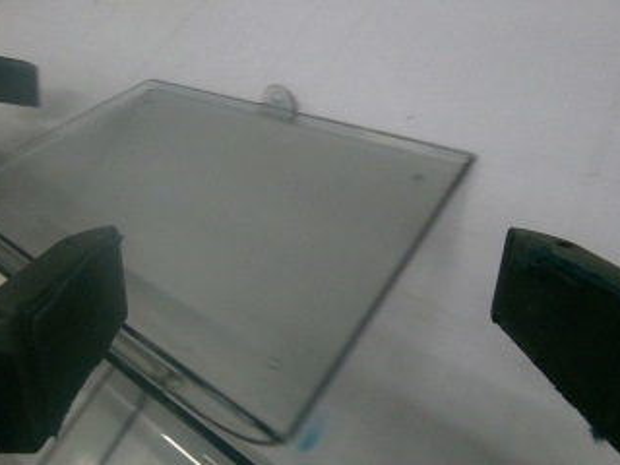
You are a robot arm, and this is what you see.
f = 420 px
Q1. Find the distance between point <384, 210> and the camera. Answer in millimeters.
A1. 166 millimeters

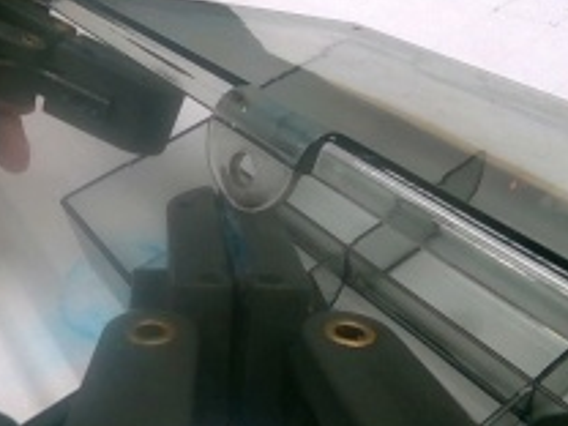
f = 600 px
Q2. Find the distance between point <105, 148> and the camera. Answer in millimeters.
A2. 269 millimeters

